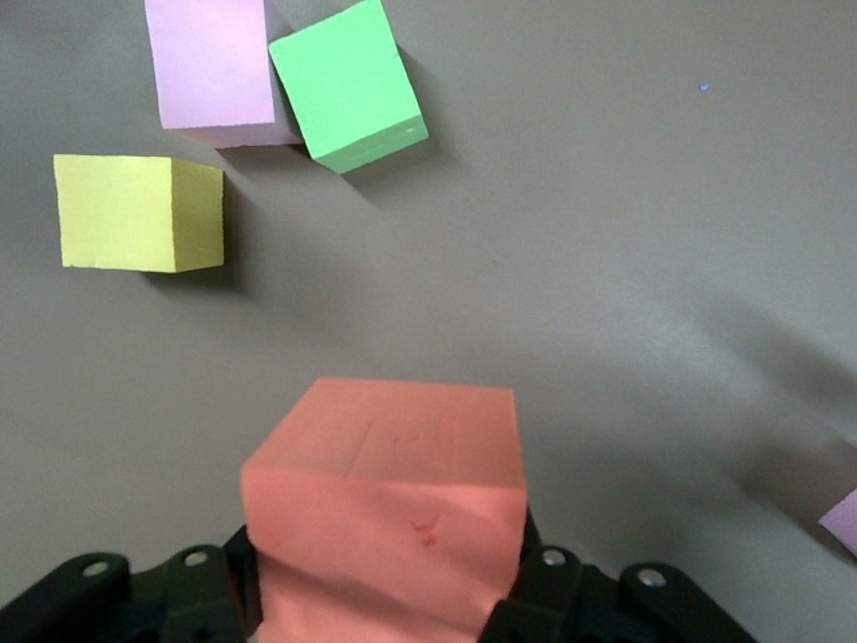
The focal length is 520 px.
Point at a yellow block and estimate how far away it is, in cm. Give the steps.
Location: (142, 213)
Edge pixels: (137, 271), (140, 157)
Size in pixels = √((140 − 137)² + (271 − 157)²) = 114 px
True size ≈ 5.9 cm
Depth = focal length × true size ÷ size in pixels = 520 × 5.9 ÷ 114 = 26.9 cm
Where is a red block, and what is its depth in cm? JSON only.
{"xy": [387, 516], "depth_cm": 11.1}
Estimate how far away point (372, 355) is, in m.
0.34
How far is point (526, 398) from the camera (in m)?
0.35
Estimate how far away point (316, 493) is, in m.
0.11
